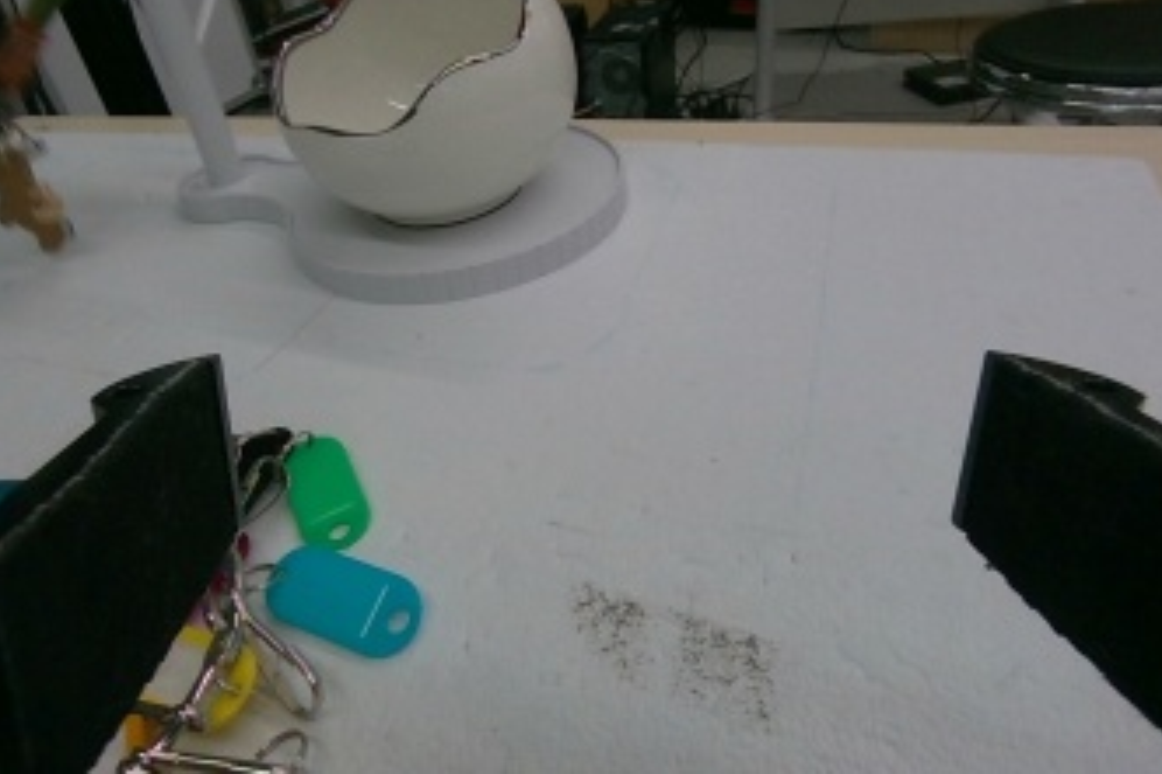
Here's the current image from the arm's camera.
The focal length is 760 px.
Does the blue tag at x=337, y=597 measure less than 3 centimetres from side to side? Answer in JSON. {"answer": true}
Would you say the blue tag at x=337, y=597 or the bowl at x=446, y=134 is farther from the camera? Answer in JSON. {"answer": "bowl"}
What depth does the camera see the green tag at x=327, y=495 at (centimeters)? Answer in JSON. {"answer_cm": 23.1}
